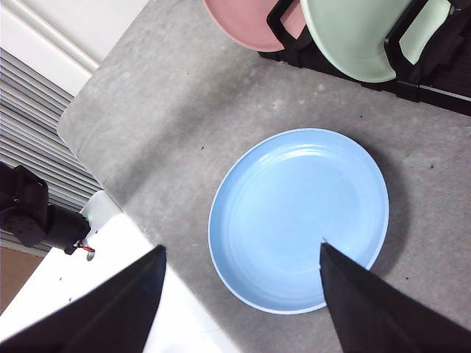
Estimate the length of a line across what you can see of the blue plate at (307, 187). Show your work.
Real size ≈ 19.7 cm
Opposite edges: (222, 281), (371, 157)
Size in pixels = √((371 - 222)² + (281 - 157)²) = 194 px
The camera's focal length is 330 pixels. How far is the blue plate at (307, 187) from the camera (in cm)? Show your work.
Depth = focal length × real size / size in pixels = 330 × 19.7 / 194 = 33.5 cm
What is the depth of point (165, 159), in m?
0.526
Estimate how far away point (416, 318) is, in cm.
7.4
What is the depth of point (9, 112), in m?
1.318
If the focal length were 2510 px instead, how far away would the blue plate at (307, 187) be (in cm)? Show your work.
Depth = focal length × real size / size in pixels = 2510 × 19.7 / 194 = 254.9 cm
